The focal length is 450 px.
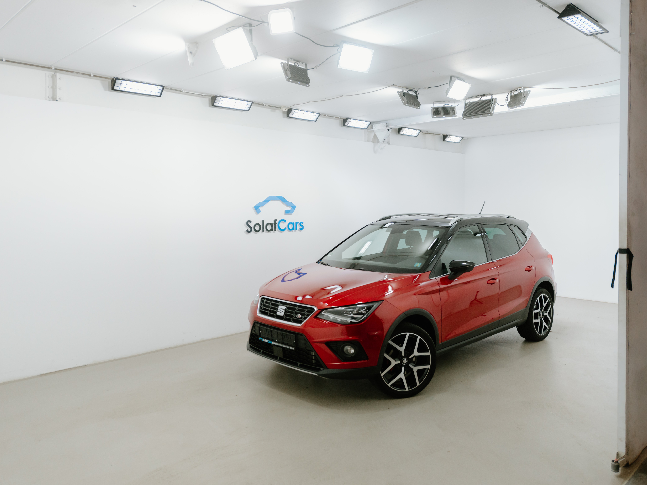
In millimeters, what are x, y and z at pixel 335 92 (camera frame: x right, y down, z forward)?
(141, -1751, 5256)

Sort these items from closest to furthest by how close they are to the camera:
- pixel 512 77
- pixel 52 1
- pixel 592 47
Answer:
pixel 52 1 < pixel 592 47 < pixel 512 77

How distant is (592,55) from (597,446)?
10.8 feet

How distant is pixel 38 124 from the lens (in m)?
4.33

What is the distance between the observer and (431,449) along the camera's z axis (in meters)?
2.84

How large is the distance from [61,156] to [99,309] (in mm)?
1556

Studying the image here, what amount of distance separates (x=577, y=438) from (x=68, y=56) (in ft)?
16.5

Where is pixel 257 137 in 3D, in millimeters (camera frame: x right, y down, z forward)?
(-862, -1376, 5933)

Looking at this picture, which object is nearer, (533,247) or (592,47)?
(592,47)

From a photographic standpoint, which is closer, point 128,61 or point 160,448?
point 160,448

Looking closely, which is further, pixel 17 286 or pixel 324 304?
pixel 17 286

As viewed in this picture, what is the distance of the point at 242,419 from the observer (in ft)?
10.9

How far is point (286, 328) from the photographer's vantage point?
353 centimetres

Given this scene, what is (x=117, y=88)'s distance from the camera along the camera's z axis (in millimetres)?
4731

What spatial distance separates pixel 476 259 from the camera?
4.22 metres

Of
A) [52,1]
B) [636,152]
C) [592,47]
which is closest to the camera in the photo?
[636,152]

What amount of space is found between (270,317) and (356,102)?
3323 mm

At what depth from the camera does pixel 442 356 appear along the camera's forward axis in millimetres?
4631

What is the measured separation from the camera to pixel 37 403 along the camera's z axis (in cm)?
375

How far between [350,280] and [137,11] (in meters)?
2.44

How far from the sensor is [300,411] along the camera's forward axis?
342 cm

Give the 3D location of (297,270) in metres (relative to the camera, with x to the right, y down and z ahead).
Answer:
(-0.24, 0.27, 4.28)

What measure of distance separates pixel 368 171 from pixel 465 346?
3.68m
